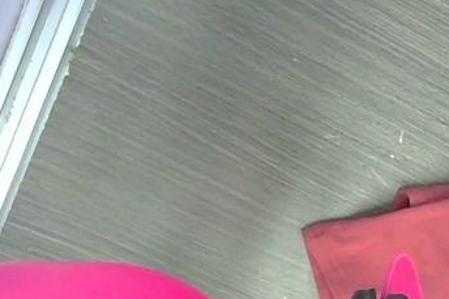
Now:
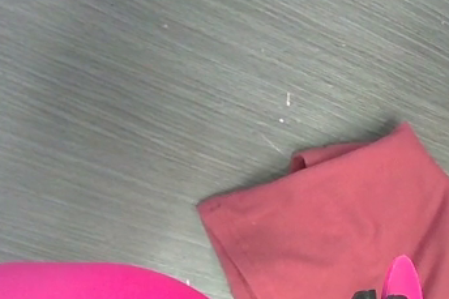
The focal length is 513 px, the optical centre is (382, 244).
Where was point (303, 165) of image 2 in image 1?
[407, 203]
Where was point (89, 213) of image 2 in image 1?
[207, 226]
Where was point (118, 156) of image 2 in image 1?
[238, 176]
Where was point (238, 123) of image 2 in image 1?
[350, 155]
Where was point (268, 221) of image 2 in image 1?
[366, 253]
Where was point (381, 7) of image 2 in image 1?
out of view
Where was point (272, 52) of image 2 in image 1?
[391, 90]
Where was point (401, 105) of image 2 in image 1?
out of view
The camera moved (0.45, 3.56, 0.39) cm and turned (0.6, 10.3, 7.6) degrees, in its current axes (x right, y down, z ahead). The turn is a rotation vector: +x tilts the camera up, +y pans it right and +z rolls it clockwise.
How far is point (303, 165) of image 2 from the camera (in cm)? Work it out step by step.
In image 1: (407, 203)
Lens distortion: small
With the camera's turn undone = (407, 203) rotated by (-0.6, -10.3, -7.6) degrees = (309, 211)
Parallax in y = 211 - 165 = 46 px
Pixels from centre = 211 - 244 = -33 px
Depth = (focal length * move down - pixels from centre * move ahead) / parallax = (513 * 3.56 - (-33) * 0.39) / 46 = (1826.28 - (-12.87)) / 46 = 1839.15 / 46 = 40.0 cm
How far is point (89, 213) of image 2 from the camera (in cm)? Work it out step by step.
In image 1: (207, 226)
Lens distortion: small
With the camera's turn undone = (207, 226) rotated by (-0.6, -10.3, -7.6) degrees = (96, 262)
Parallax in y = 262 - 213 = 49 px
Pixels from centre = 262 - 244 = 18 px
Depth = (focal length * move down - pixels from centre * move ahead) / parallax = (513 * 3.56 - 18 * 0.39) / 49 = (1826.28 - 7.02) / 49 = 1819.26 / 49 = 37.1 cm
